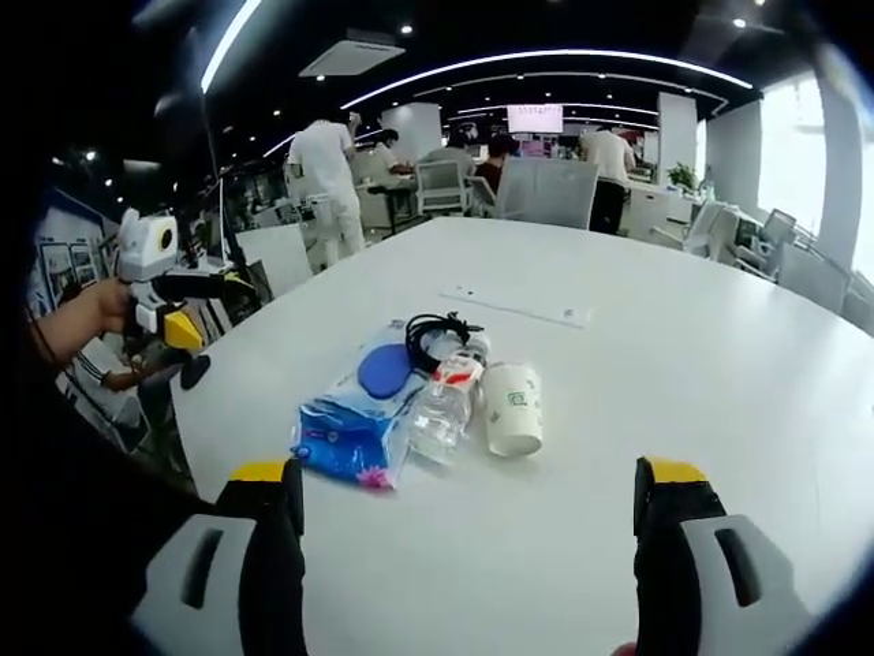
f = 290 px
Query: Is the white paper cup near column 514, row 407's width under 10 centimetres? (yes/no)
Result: Yes.
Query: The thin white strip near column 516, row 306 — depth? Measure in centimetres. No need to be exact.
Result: 53
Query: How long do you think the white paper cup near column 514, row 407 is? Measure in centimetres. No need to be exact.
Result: 10
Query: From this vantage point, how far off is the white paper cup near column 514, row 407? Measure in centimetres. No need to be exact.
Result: 27
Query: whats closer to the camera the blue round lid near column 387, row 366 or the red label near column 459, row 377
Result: red label
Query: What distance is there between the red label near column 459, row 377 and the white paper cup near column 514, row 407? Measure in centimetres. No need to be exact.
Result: 7
